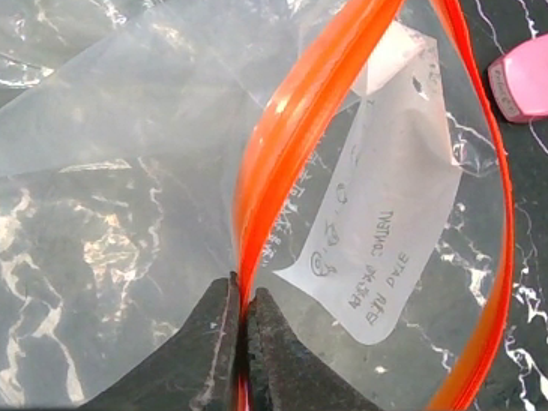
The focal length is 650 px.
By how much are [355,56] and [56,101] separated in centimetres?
20.5

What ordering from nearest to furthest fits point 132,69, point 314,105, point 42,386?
point 314,105, point 42,386, point 132,69

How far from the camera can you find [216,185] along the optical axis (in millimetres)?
321

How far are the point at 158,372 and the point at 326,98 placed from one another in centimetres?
6.8

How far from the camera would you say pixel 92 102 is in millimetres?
308

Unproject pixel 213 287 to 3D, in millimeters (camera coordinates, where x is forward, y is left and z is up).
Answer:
(140, 13, -18)

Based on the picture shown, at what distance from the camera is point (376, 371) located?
334mm

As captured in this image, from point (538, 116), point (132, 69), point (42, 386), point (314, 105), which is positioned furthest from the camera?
point (538, 116)

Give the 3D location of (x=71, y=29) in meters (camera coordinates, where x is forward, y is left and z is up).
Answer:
(0.309, 0.097, 0.084)

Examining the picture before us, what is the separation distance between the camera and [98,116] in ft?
1.01

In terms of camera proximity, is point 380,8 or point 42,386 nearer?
point 380,8

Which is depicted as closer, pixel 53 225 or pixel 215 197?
pixel 53 225

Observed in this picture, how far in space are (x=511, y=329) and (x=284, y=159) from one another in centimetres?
26.8

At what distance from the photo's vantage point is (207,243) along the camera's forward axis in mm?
317

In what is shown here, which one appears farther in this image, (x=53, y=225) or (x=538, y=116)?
(x=538, y=116)

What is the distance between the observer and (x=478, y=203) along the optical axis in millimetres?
355

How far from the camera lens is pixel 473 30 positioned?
0.37 metres

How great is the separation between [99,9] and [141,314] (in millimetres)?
148

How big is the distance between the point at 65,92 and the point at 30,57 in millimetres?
22

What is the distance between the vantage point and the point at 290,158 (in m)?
0.13

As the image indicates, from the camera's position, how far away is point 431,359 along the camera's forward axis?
0.35 metres

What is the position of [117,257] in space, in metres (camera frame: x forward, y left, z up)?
(0.302, 0.073, -0.024)

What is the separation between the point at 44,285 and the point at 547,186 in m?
0.28
